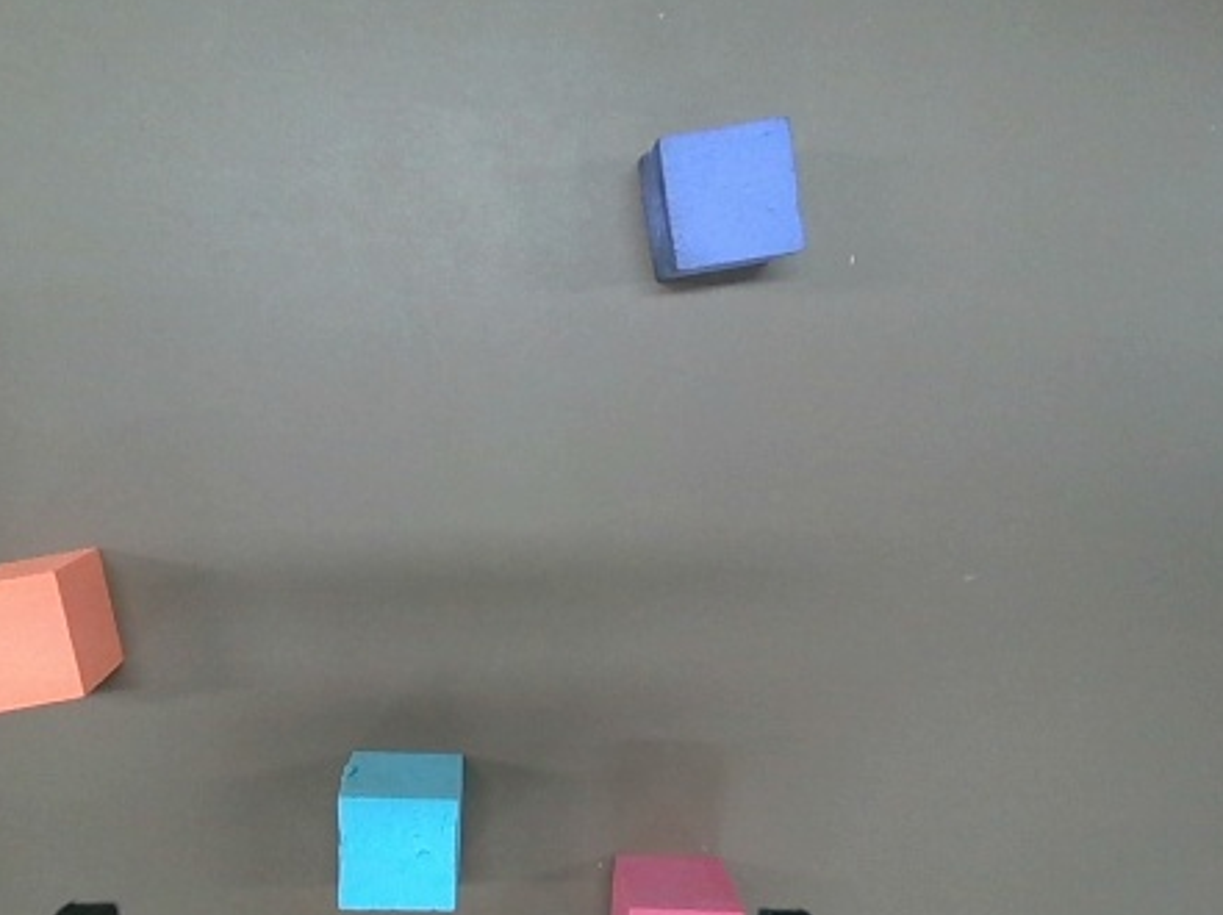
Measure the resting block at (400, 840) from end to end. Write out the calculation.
Real span ≈ 7.9 cm
Endpoints: (400, 752), (400, 910)
Span in the image = 910 − 752 = 158 px
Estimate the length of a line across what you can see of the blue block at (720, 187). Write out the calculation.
Real span ≈ 6.1 cm
Endpoints: (710, 128), (734, 268)
Span in the image = √((734 − 710)² + (268 − 128)²) = 142 px
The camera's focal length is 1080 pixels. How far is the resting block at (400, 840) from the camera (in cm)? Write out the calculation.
Depth = focal length × real span / span in the image = 1080 × 7.9 / 158 = 54.0 cm
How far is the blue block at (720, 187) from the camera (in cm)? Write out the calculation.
Depth = focal length × real span / span in the image = 1080 × 6.1 / 142 = 46.4 cm
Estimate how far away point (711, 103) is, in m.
0.523
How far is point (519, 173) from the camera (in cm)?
52.6
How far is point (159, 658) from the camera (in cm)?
56.3
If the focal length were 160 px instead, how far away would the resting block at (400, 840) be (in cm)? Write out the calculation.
Depth = focal length × real span / span in the image = 160 × 7.9 / 158 = 8.0 cm
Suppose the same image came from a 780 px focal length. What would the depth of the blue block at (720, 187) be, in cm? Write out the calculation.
Depth = focal length × real span / span in the image = 780 × 6.1 / 142 = 33.5 cm
